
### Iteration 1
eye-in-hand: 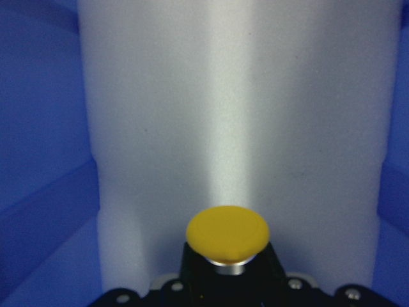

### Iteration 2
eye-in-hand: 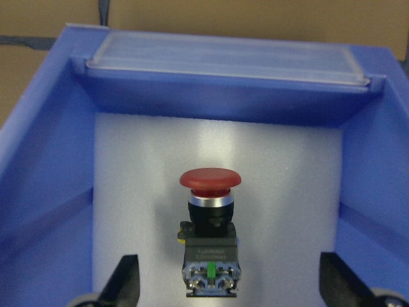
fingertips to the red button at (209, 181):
48 mm.
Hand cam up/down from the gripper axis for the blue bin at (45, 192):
Up.
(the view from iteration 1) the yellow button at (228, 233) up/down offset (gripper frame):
Up by 20 mm.
